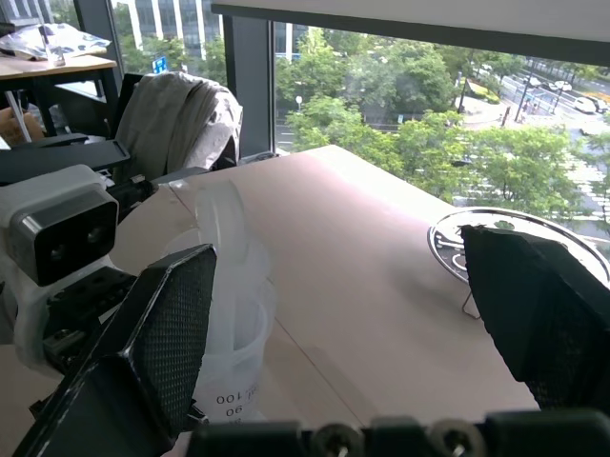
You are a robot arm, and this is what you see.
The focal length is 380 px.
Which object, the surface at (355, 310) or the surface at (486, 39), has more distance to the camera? surface at (486, 39)
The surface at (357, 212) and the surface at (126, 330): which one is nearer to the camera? surface at (126, 330)
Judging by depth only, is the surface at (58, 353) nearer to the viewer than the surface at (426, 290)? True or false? True
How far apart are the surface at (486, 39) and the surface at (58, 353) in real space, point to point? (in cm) 73.4
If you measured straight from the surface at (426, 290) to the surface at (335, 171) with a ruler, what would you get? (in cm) 37.8
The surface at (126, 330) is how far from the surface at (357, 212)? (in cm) 59.9
